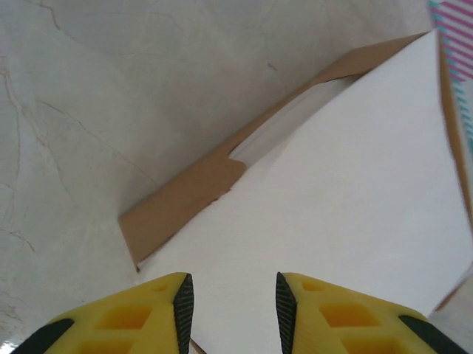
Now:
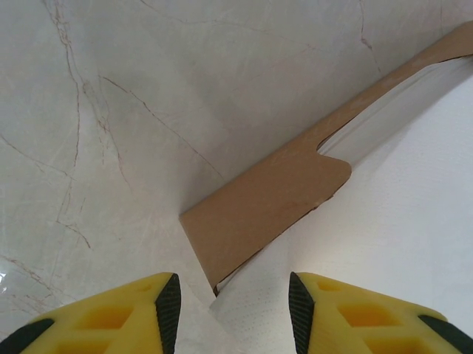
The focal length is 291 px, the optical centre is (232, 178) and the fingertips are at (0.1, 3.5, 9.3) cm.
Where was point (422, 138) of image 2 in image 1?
[305, 140]
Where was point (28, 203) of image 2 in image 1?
out of view
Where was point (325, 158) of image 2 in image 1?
[230, 161]
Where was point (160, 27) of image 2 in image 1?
[89, 59]
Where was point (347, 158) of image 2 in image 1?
[246, 160]
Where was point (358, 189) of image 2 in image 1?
[254, 182]
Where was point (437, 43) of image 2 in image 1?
[332, 65]
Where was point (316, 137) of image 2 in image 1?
[231, 145]
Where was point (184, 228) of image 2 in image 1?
[121, 228]
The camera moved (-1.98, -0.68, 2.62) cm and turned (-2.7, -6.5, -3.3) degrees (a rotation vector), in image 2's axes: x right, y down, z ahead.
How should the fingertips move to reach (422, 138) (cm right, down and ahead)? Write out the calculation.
Match in image 1: (305, 140)
Lens distortion: small
With the camera's turn undone = (305, 140) rotated by (2.7, 6.5, 3.3) degrees = (345, 130)
Shift in x = 345 - 422 = -77 px
Pixels from centre = 345 - 232 = 113 px
Depth = (focal length * move right - pixels from centre * move ahead) / shift = (291 * (-1.98) - 113 * 2.62) / (-77) = (-576.18 - 296.06) / (-77) = -872.24 / (-77) = 11.3 cm
Right of the camera = (x - centre x) * depth / focal length = (422 - 232) * 11.3 / 291 = 7.4 cm
Down from the camera = (y - centre y) * depth / focal length = (138 - 178) * 11.3 / 291 = -1.6 cm
From the fingertips = (right, down, depth) - fingertips = (7.4, -1.6, 11.3) - (0.1, 3.5, 9.3) = (7.3, -5.1, 2.0) cm
If I closed now, would that point be between the fingertips? no
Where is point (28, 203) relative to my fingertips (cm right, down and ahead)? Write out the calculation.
Match in image 1: out of view, so can't triangulate
Depth by eye ≈ 11.5 cm
Right of the camera = (x - centre x) * depth / focal length = (28 - 232) * 11.5 / 291 = -8.1 cm
Down from the camera = (y - centre y) * depth / focal length = (203 - 178) * 11.5 / 291 = 1.0 cm
From the fingertips = (right, down, depth) - fingertips = (-8.1, 1.0, 11.5) - (0.1, 3.5, 9.3) = (-8.2, -2.5, 2.2) cm
If I closed now, would that point be between the fingertips? no
